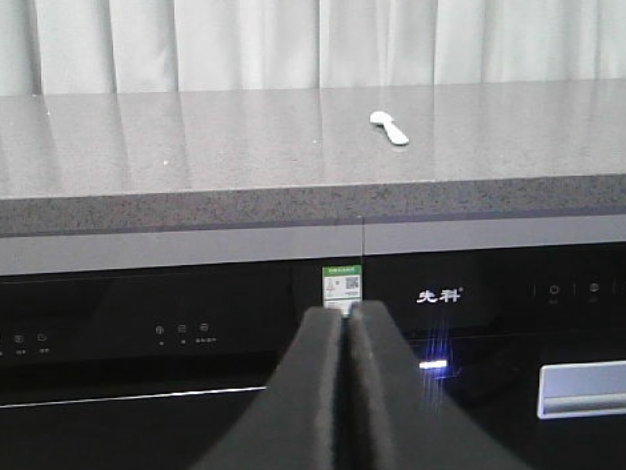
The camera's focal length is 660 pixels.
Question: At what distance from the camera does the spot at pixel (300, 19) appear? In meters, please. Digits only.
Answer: 1.24

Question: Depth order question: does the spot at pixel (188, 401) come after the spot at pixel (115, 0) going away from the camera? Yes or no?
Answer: no

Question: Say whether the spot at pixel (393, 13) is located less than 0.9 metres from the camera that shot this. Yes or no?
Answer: no

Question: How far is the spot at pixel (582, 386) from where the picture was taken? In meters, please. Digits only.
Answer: 0.82

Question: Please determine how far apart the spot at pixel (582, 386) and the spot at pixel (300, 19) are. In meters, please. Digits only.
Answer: 0.81

